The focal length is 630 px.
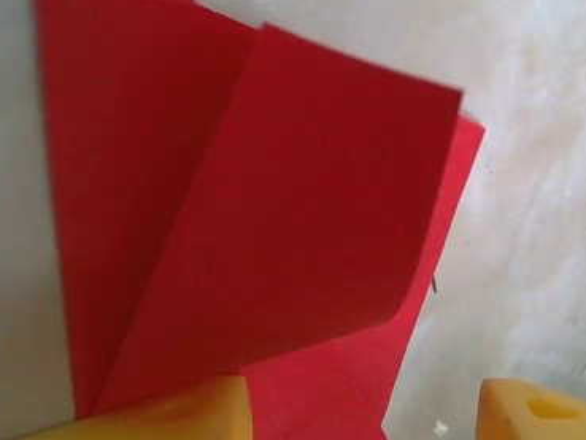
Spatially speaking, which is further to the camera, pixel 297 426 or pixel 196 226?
pixel 297 426

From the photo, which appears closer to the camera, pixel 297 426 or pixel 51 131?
pixel 51 131

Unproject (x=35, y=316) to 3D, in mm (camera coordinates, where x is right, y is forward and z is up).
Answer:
(-28, 71, -10)

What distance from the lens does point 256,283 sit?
0.09m

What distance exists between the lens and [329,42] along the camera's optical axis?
3.23 inches

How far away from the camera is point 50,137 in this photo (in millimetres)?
65

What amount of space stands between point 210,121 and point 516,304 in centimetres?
10.1

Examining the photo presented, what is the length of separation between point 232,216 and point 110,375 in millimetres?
24

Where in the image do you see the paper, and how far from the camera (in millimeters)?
(258,205), 84 millimeters

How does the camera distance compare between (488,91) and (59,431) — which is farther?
(488,91)

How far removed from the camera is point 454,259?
4.80 inches

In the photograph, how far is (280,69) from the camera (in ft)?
0.26

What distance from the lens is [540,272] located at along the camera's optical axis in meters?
0.15

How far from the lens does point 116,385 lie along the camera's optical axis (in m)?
0.08

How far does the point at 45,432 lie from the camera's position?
77 millimetres

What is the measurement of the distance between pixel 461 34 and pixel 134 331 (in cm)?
6.7

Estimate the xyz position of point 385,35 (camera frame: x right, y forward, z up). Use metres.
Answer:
(0.013, 0.088, 0.027)

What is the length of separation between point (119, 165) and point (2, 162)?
1.2 centimetres
